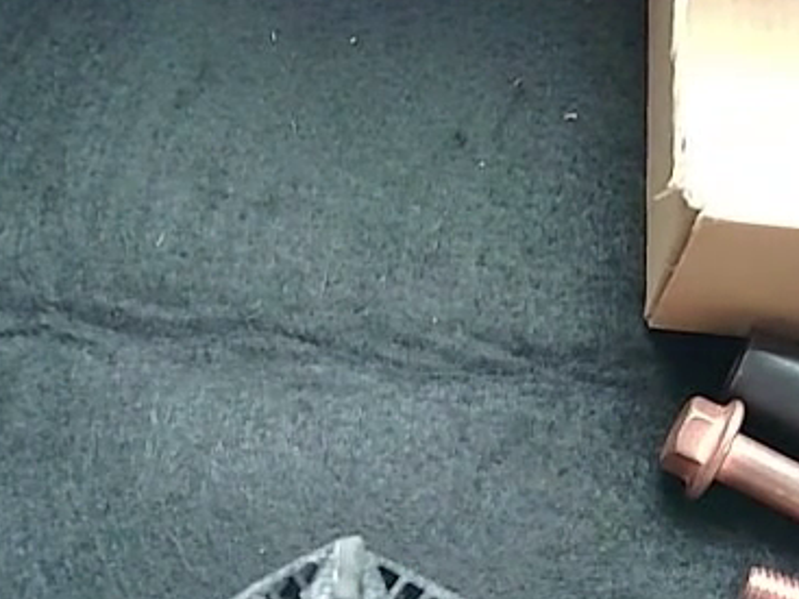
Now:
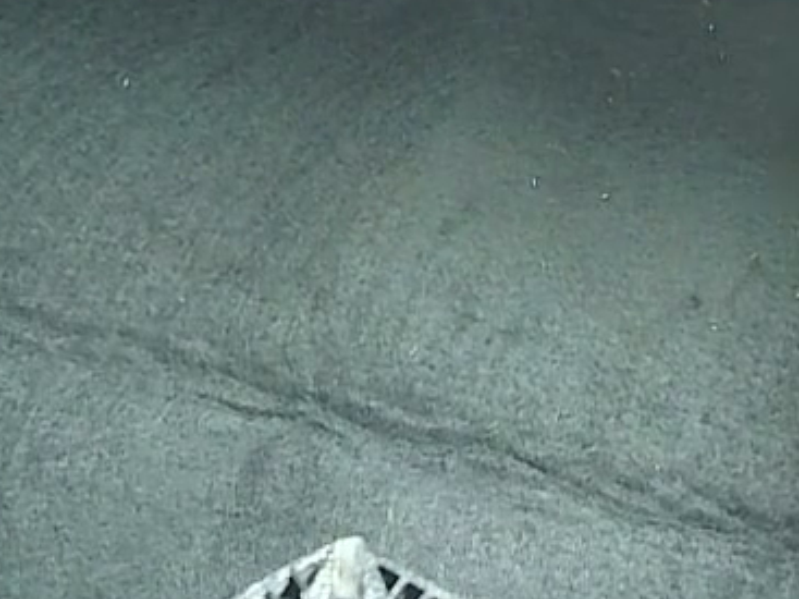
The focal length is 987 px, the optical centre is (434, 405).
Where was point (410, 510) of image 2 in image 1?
[175, 409]
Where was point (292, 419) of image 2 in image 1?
[36, 334]
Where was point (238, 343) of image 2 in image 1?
out of view
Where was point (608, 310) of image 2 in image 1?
[369, 163]
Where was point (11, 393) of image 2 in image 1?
out of view
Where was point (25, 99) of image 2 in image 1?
out of view
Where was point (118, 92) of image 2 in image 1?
out of view
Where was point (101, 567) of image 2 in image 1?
out of view
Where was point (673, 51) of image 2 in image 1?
out of view
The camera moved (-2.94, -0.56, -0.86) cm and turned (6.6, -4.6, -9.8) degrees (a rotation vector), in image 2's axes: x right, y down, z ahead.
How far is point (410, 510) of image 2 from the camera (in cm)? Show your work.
Match in image 1: (175, 409)
Lens distortion: small
Corrected for the turn = (175, 409) rotated by (-6.6, 4.6, 9.8) degrees = (250, 485)
Disparity in x = 250 − 410 = -160 px
Pixels from centre = 250 − 434 = -184 px
Depth = (focal length × move right − pixels from centre × move ahead) ÷ disparity = (987 × (-2.94) − (-184) × (-0.86)) ÷ (-160) = (-2901.78 − 158.24) ÷ (-160) = -3060.02 ÷ (-160) = 19.1 cm
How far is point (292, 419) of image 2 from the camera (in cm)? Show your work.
Match in image 1: (36, 334)
Lens distortion: small
Corrected for the turn = (36, 334) rotated by (-6.6, 4.6, 9.8) degrees = (135, 390)
Disparity in x = 135 − 292 = -157 px
Pixels from centre = 135 − 434 = -299 px
Depth = (focal length × move right − pixels from centre × move ahead) ÷ disparity = (987 × (-2.94) − (-299) × (-0.86)) ÷ (-157) = (-2901.78 − 257.14) ÷ (-157) = -3158.92 ÷ (-157) = 20.1 cm
